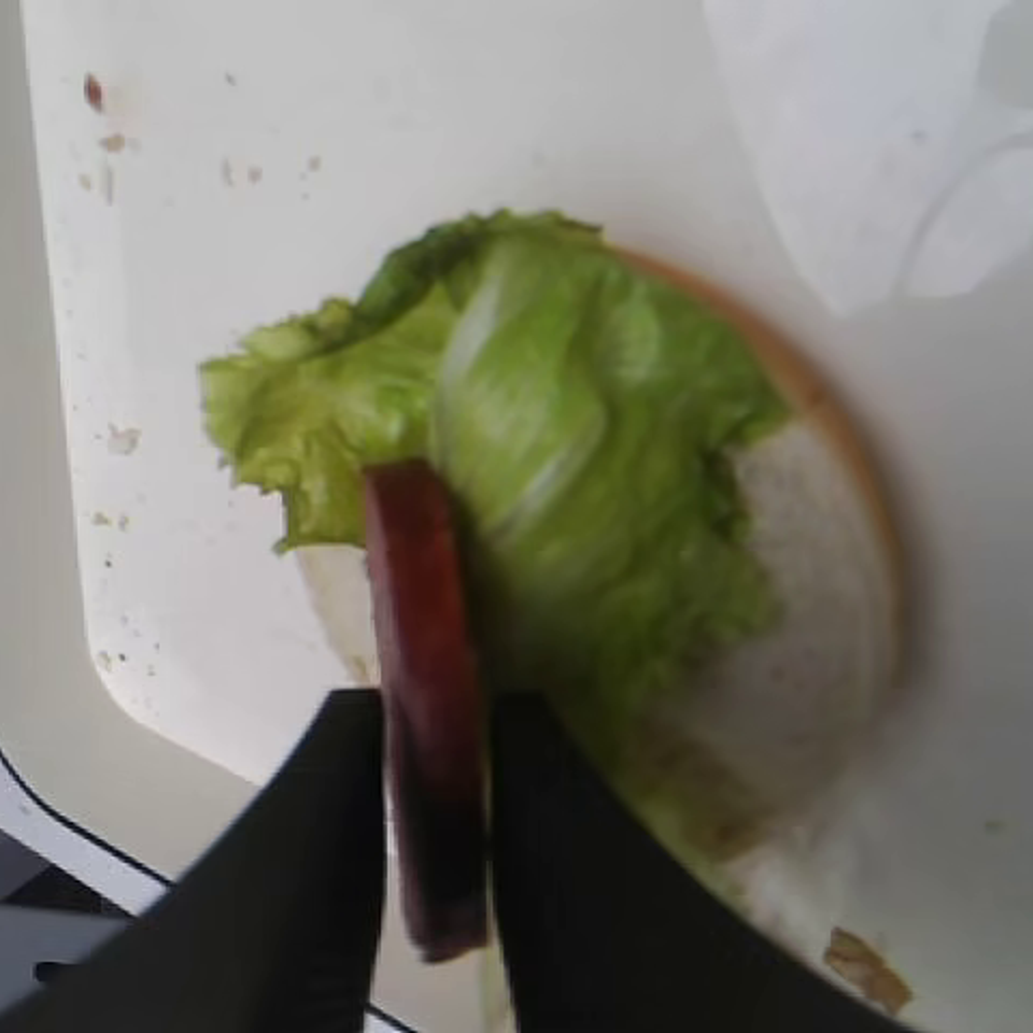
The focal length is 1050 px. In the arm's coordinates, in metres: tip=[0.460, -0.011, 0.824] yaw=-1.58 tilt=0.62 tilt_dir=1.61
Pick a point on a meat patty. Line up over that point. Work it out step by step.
Meat patty: pixel (429, 689)
Where the gripper would land: (630, 601)
Error right in the picture ≈ 0.005 m (as if seen from straight overhead; perspective puts the point's pixel left of the landing spot)
Error up in the picture ≈ 0.019 m (as if seen from straight overhead; perspective puts the point's pixel below the landing spot)
Picture right, in the arm's axes = (cos(yaw), sin(yaw)) = (cos(-1.58), sin(-1.58)) = (-0.009, -1.000)
Picture up, in the arm's axes = (-sin(yaw), cos(yaw)) = (1.000, -0.009)
Move = error right · picture right + error up · picture up = 0.005 · (-0.009, -1.000) + 0.019 · (1.000, -0.009) = (0.019, -0.005) m
New position = tip + move = (0.460, -0.011) + (0.019, -0.005) = (0.479, -0.016) m
Distance to move = √(0.019² + (-0.005)²) = 0.01965 m
Lined up before the move (within 0.02 m)? 0.01965 < 0.02, so yes
